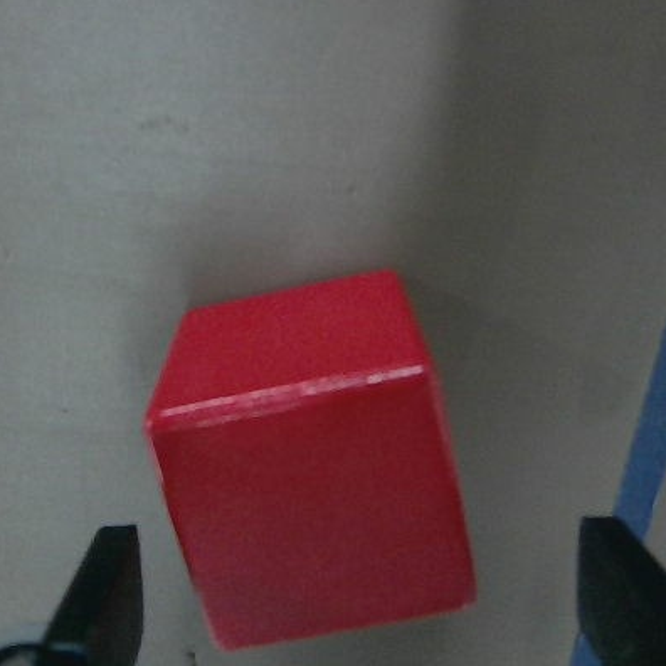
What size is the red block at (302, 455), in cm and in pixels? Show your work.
True size ≈ 6.7 cm
Edges: (269, 295), (338, 630)
Size in the image = √((338 − 269)² + (630 − 295)²) = 342 px
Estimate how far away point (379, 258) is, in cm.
17.1
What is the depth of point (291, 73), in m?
0.158
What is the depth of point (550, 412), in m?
0.182
